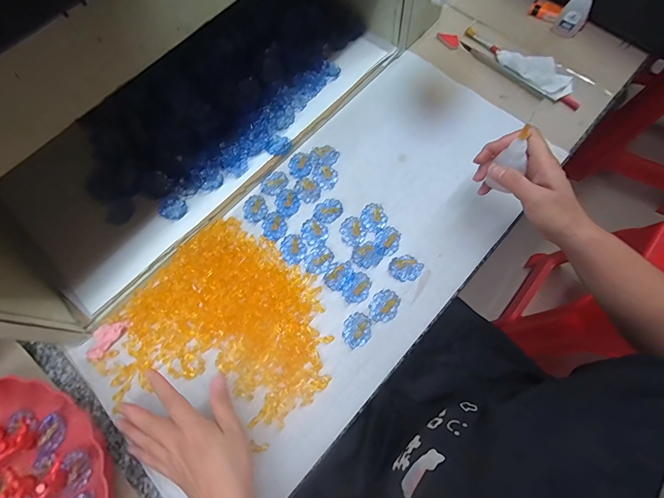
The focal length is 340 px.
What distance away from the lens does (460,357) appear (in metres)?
0.47

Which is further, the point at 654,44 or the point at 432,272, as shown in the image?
the point at 654,44

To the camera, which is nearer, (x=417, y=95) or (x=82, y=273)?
(x=82, y=273)

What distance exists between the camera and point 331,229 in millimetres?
424

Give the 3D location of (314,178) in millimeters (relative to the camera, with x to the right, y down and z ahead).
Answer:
(-23, -93, 449)

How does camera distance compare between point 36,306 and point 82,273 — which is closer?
point 36,306

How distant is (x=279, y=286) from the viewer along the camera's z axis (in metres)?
0.40

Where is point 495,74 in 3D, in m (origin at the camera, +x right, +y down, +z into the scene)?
(0.236, -0.251, 0.492)

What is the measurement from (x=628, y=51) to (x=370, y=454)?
0.64m

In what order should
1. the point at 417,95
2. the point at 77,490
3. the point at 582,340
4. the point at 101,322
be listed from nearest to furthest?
the point at 77,490 < the point at 101,322 < the point at 417,95 < the point at 582,340

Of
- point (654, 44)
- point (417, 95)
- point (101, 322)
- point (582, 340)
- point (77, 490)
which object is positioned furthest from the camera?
point (582, 340)

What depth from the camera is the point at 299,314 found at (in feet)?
1.26

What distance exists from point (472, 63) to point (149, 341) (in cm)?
57.2

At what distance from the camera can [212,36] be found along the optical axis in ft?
1.40

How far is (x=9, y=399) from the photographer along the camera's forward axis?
357 millimetres

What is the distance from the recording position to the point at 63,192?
464mm

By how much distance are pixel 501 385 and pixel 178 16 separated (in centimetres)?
50.6

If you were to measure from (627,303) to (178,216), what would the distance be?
0.49 metres

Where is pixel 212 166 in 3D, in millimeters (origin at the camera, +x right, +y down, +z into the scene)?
(-150, -103, 428)

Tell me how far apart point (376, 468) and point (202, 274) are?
30.2cm

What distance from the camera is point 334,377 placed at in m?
0.37

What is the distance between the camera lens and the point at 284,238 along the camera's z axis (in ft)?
1.39

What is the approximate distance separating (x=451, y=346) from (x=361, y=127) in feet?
1.08
